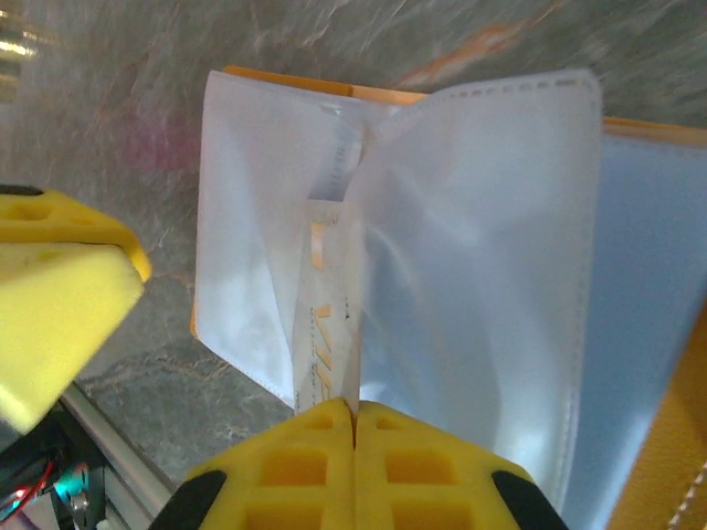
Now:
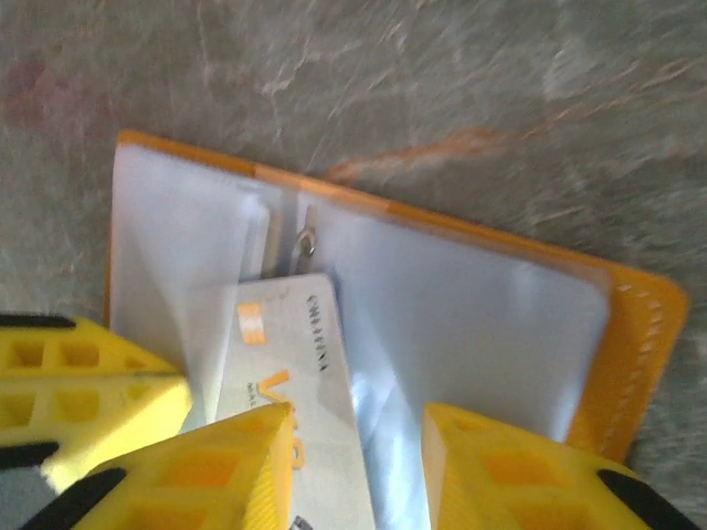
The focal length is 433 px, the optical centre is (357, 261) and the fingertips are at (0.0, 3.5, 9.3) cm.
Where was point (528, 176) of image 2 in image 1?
[548, 57]
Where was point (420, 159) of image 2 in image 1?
[443, 69]
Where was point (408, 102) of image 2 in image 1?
[428, 17]
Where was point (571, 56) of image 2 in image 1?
out of view
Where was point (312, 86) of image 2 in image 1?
[344, 28]
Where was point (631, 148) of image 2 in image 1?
[648, 1]
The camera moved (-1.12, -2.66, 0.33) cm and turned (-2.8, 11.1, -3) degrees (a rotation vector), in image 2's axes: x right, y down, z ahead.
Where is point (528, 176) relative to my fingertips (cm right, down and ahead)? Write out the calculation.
Same point in image 1: (548, 57)
Lens distortion: small
With the camera's turn undone = (548, 57) rotated by (2.8, -11.1, 3) degrees = (468, 53)
Parallax in y = 53 - 176 = -123 px
Pixels from centre = 53 - 261 = -208 px
Depth = (focal length * move down - pixels from centre * move ahead) / parallax = (433 * (-2.66) - (-208) * 0.33) / (-123) = (-1151.78 - (-68.64)) / (-123) = -1083.14 / (-123) = 8.8 cm
Right of the camera = (x - centre x) * depth / focal length = (528 - 357) * 8.8 / 433 = 3.5 cm
Down from the camera = (y - centre y) * depth / focal length = (176 - 261) * 8.8 / 433 = -1.7 cm
From the fingertips = (right, down, depth) - fingertips = (3.5, -1.7, 8.8) - (0.0, 3.5, 9.3) = (3.5, -5.2, -0.5) cm
Is that point where the fingertips would close? no
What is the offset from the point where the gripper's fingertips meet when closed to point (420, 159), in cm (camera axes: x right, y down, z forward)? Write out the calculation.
Same point in image 1: (443, 69)
Lens distortion: small
With the camera's turn undone = (443, 69) rotated by (2.8, -11.1, 3) degrees = (369, 50)
Parallax in y = 50 - 159 = -109 px
Pixels from centre = 50 - 261 = -211 px
Depth = (focal length * move down - pixels from centre * move ahead) / parallax = (433 * (-2.66) - (-211) * 0.33) / (-109) = (-1151.78 - (-69.63)) / (-109) = -1082.15 / (-109) = 9.9 cm
Right of the camera = (x - centre x) * depth / focal length = (420 - 357) * 9.9 / 433 = 1.4 cm
Down from the camera = (y - centre y) * depth / focal length = (159 - 261) * 9.9 / 433 = -2.3 cm
From the fingertips = (right, down, depth) - fingertips = (1.4, -2.3, 9.9) - (0.0, 3.5, 9.3) = (1.4, -5.8, 0.6) cm
Is that point where the fingertips would close? no
